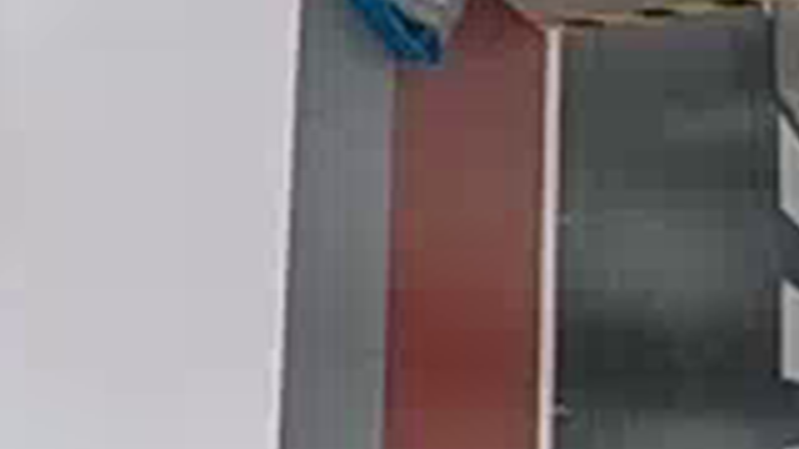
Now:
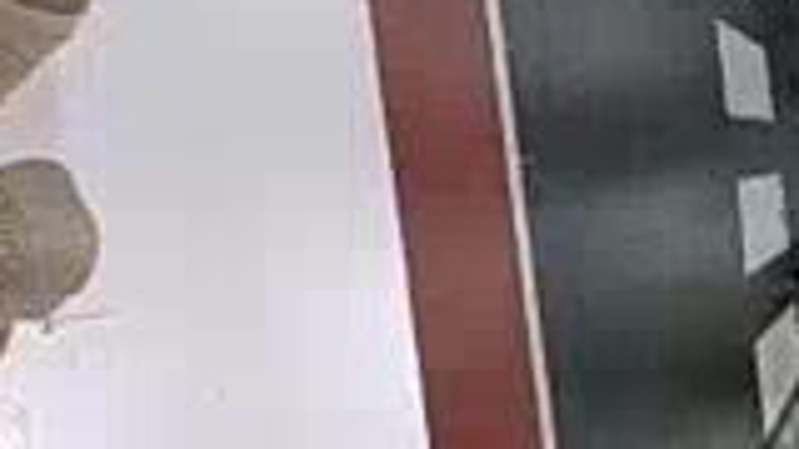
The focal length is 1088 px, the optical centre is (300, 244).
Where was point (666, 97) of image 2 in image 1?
[718, 346]
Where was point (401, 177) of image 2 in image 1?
[419, 416]
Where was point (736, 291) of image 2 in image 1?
out of view
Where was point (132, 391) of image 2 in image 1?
out of view
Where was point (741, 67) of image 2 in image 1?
out of view
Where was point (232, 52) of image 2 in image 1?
out of view
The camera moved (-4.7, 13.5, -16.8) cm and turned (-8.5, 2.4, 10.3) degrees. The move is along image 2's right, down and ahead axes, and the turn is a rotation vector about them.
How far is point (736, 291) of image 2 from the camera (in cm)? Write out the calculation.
Match in image 1: out of view, so can't triangulate
Depth ≈ 594.9 cm
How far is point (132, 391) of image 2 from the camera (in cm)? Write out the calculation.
Match in image 1: out of view, so can't triangulate
Depth ≈ 36.9 cm
